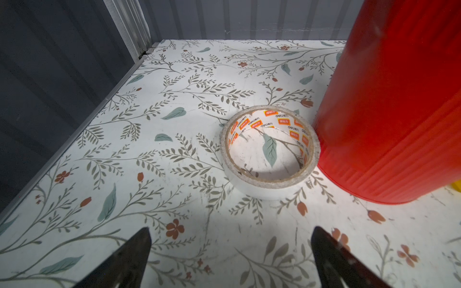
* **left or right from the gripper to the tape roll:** right
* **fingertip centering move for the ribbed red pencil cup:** right 9 centimetres; up 6 centimetres
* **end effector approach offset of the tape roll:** 10 centimetres
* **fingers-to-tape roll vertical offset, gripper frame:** up 1 centimetre
